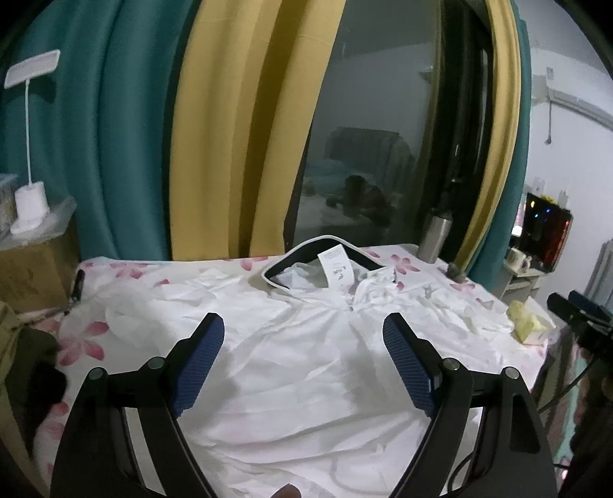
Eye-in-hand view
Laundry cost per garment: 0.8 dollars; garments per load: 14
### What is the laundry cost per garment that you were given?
0.8 dollars

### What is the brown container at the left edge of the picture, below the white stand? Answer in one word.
Box

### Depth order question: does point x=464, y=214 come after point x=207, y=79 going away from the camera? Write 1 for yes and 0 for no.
1

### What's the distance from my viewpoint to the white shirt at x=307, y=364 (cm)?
29.3

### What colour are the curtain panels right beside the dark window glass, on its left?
Mustard yellow

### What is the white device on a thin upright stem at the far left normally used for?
Giving light

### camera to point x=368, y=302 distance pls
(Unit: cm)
43.9

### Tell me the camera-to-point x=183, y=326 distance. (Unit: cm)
30.8

